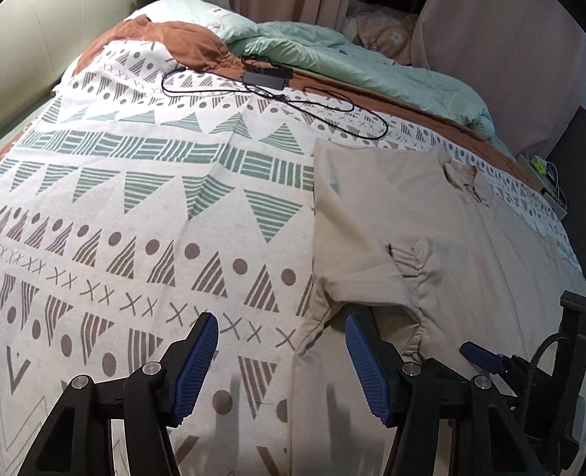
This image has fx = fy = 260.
How far from the camera would you say the point at <406, 169> is? about 41.6 cm
At what distance from the camera does the point at <441, 258> appear? about 30.0 cm
Please determine how far apart the point at <212, 371> and the point at <369, 119> are. about 55.7 cm
Seen from the camera, which is farther off, the point at <380, 119> or the point at <413, 166>? the point at <380, 119>
From this vantage point, how far off is the point at <122, 146>? about 31.0 cm
